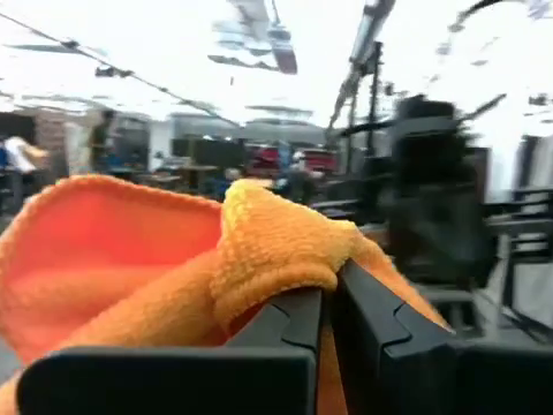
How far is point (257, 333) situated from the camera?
0.06 meters

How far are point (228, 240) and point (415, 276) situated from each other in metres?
0.20

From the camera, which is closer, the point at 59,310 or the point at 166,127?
the point at 59,310

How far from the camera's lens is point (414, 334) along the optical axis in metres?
0.06

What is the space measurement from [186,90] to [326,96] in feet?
6.74

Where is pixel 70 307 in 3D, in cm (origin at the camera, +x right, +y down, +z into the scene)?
(-6.1, 3.0, 11.2)

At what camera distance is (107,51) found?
17.244 ft

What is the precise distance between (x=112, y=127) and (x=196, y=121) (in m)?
1.15

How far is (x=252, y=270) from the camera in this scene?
0.296 feet

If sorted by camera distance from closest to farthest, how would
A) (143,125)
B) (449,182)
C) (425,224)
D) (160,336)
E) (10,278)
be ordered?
(160,336) → (10,278) → (425,224) → (449,182) → (143,125)

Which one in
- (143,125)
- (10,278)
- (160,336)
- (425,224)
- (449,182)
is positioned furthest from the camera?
(143,125)

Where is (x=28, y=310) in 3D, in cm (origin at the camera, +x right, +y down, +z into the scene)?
(-7.3, 3.0, 11.1)

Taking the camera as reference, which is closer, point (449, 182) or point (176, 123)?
point (449, 182)

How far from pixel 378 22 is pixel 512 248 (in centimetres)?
277.7

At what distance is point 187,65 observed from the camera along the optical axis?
5.45 m

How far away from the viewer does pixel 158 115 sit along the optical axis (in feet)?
18.01

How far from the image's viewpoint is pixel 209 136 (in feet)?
18.18

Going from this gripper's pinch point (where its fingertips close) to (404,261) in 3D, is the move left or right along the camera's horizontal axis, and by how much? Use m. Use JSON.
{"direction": "right", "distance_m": 0.078}

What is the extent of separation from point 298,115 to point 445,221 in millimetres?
5430

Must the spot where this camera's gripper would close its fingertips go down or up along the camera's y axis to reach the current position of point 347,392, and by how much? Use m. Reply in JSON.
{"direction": "down", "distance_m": 0.021}

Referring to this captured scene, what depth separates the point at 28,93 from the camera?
4.99m

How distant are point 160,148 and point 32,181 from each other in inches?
65.63

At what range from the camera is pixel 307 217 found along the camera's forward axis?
0.10 meters

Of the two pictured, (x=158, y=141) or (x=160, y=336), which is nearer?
(x=160, y=336)

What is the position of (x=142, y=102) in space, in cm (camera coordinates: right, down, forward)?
(-192.2, -151.4, 544.3)

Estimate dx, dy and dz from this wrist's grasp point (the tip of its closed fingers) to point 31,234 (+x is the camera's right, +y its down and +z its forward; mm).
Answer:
(-91, -12, 10)

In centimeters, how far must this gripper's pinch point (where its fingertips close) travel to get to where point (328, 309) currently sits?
2.1
